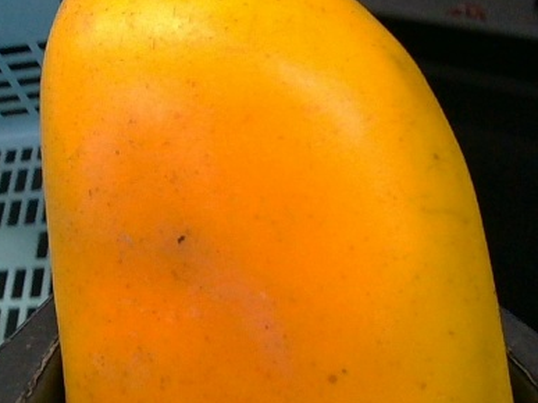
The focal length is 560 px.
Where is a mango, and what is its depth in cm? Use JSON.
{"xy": [269, 210], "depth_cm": 6.2}
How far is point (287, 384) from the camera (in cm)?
5.9
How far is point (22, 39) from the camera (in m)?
0.37
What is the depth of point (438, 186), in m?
0.07
